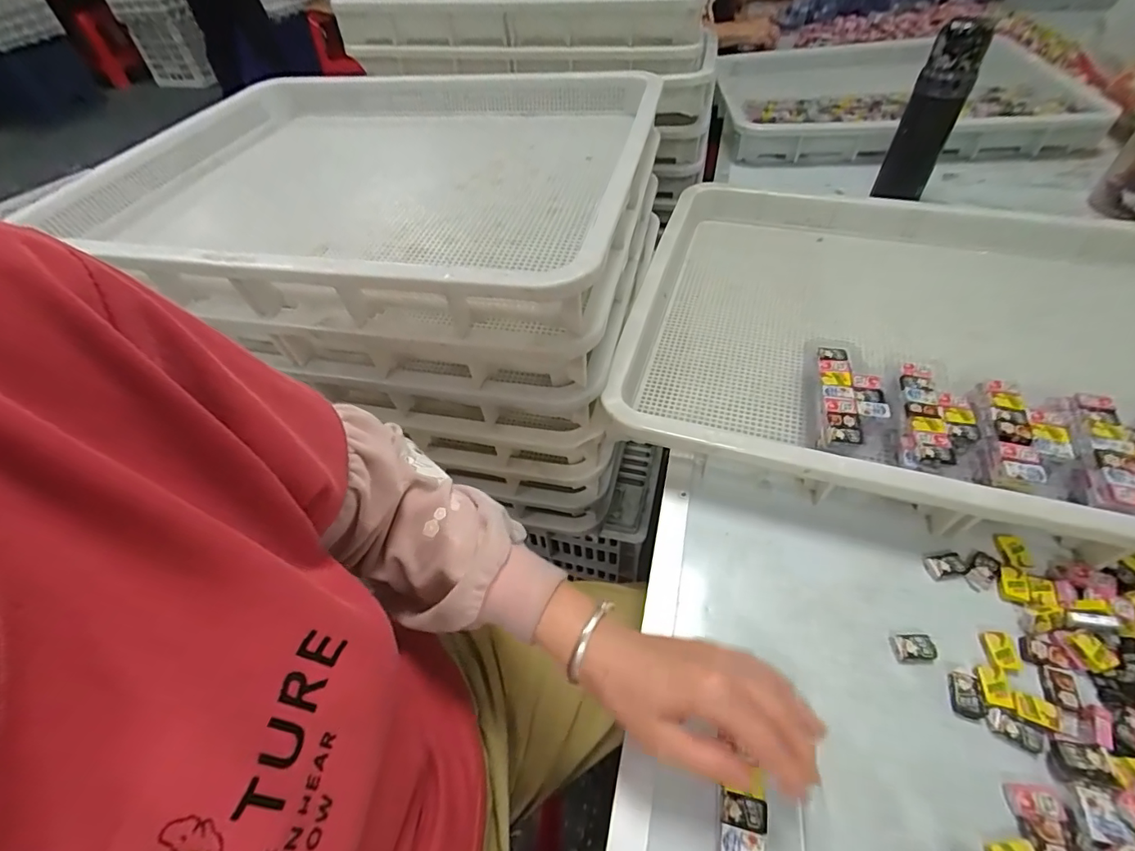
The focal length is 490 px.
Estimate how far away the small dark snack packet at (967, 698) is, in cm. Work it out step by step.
Endpoints: (959, 670), (972, 720)
Actual size ≈ 3.6 cm
Apparent size = sqrt((972 - 959)^2 + (720 - 670)^2) = 52 px
Depth = focal length * actual size / apparent size = 490 * 3.6 / 52 = 33.9 cm
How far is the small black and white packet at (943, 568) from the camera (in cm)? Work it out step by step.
Endpoints: (925, 569), (966, 563)
Actual size ≈ 3.4 cm
Apparent size = sqrt((966 - 925)^2 + (569 - 563)^2) = 41 px
Depth = focal length * actual size / apparent size = 490 * 3.4 / 41 = 40.6 cm
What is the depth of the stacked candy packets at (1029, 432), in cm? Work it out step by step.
Endpoints: (1011, 385), (1011, 490)
Actual size ≈ 9.0 cm
Apparent size = 490 - 385 = 105 px
Depth = focal length * actual size / apparent size = 490 * 9.0 / 105 = 42.0 cm
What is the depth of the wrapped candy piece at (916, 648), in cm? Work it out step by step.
Endpoints: (891, 648), (936, 648)
Actual size ≈ 3.3 cm
Apparent size = 936 - 891 = 45 px
Depth = focal length * actual size / apparent size = 490 * 3.3 / 45 = 35.9 cm
